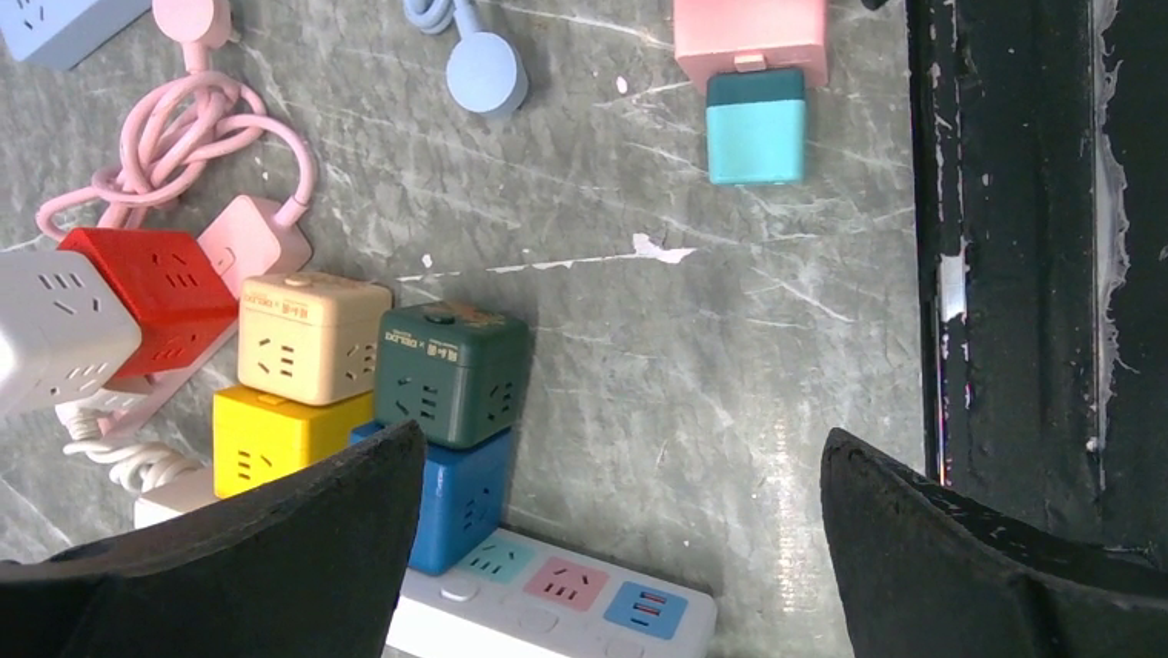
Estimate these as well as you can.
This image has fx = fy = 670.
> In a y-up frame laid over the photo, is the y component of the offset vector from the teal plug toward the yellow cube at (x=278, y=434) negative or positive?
negative
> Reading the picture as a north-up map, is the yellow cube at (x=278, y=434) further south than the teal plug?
yes
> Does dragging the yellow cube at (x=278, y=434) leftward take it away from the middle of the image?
yes
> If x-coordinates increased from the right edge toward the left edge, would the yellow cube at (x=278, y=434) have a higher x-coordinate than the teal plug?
yes
